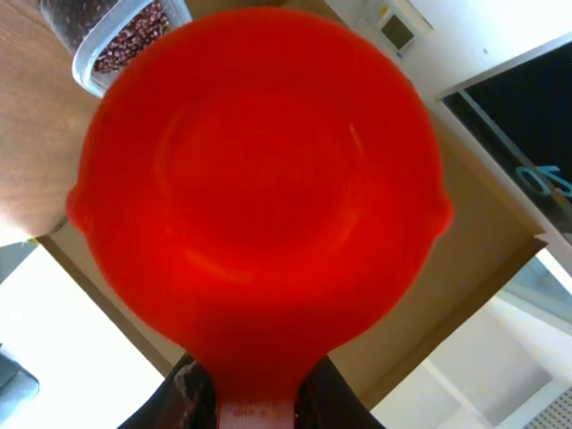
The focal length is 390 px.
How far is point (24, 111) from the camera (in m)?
0.42
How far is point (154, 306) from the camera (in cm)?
6.9
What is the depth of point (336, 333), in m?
0.07
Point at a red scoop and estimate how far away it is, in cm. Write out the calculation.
Location: (259, 210)
Edges: (145, 321), (376, 50)
Size in pixels = sqrt((376 - 145)^2 + (321 - 50)^2) = 356 px
Real size ≈ 6.3 cm
Distance from the camera = focal length * real size / size in pixels = 390 * 6.3 / 356 = 6.9 cm
